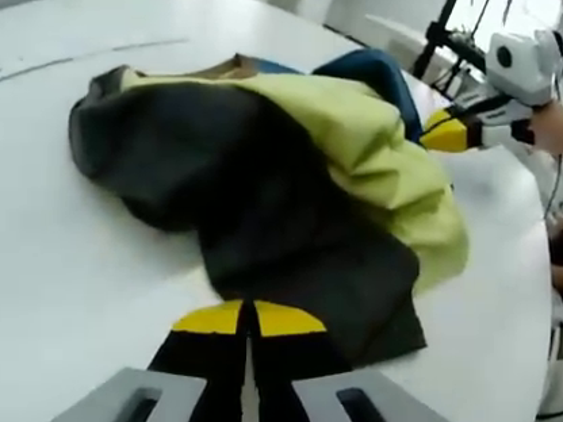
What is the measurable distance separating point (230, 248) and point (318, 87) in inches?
3.87

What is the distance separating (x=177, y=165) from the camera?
118 mm

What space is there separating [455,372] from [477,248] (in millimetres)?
124

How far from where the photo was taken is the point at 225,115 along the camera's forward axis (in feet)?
0.398

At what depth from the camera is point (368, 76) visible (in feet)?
0.769

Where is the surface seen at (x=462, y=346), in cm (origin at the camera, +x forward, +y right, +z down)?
(14.6, 12.1, 9.1)

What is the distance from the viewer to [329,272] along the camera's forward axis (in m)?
0.144

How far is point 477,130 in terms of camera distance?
0.740 ft

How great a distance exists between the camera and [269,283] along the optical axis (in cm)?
13.5

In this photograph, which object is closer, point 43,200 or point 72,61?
point 43,200

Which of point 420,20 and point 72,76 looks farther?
point 420,20

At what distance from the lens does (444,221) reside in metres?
0.167

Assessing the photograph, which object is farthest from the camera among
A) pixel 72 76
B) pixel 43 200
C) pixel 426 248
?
pixel 72 76

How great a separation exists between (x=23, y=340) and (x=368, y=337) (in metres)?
0.163

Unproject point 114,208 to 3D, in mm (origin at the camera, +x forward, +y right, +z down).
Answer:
(138, -91, 0)

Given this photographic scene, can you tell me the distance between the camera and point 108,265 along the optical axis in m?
0.119

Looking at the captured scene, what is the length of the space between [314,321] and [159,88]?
0.119m
